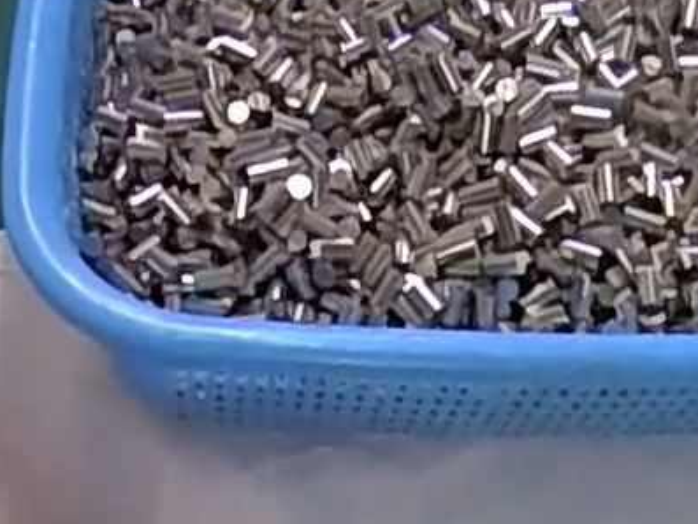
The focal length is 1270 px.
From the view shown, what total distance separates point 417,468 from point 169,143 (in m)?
0.107

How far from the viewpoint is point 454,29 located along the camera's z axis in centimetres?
35.9

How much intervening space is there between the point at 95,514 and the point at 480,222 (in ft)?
0.395

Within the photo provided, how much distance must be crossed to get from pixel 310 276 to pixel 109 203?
2.30 inches

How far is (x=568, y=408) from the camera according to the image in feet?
1.040

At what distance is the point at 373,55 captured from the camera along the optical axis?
1.141 feet

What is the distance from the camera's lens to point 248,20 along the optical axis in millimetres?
354

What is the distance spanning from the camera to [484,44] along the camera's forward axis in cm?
35.4

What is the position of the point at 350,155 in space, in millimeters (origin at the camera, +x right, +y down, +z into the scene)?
(0, -28, 333)

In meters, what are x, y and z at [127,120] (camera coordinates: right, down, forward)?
(-0.059, -0.038, 0.335)

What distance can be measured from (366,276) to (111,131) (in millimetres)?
80

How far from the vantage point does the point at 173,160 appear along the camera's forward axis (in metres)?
0.331

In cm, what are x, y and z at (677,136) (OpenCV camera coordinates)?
(8.8, -3.4, 34.2)

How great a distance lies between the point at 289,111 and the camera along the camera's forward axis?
0.337m

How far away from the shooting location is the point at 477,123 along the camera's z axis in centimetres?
33.5

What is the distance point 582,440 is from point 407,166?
85mm

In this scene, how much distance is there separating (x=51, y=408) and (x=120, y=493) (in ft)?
0.104

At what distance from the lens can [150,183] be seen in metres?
0.330
